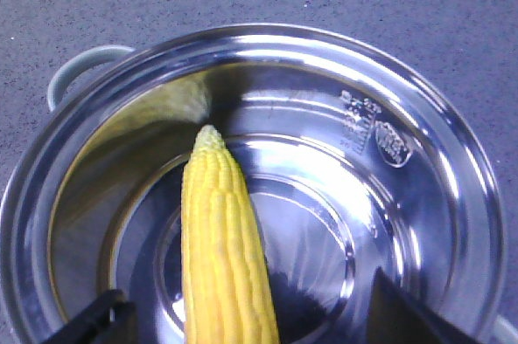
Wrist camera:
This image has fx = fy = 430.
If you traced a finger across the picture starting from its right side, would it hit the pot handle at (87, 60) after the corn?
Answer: yes
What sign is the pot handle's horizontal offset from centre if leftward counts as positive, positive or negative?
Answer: positive
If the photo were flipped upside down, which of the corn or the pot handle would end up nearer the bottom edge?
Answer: the pot handle
